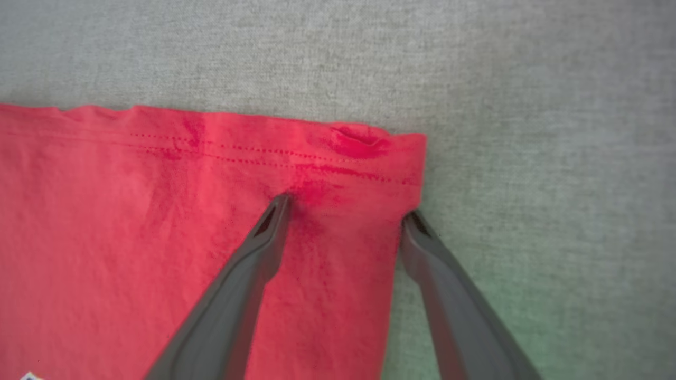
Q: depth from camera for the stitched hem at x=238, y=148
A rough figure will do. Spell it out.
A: one hundred six millimetres
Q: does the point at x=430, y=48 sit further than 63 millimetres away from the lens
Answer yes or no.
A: yes
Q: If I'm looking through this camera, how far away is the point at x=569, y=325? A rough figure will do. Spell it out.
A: eighty-three millimetres
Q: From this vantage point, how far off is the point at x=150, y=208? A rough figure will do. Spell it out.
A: one hundred sixteen millimetres
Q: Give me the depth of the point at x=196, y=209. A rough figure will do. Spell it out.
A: one hundred eleven millimetres
